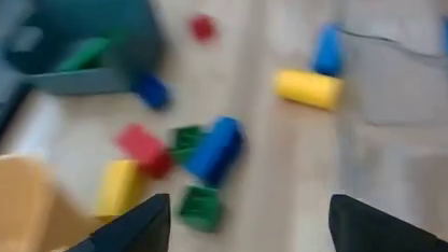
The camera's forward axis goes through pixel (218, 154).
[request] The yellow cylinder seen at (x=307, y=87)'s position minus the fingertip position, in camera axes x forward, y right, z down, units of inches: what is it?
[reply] (9.0, 3.0, -3.3)
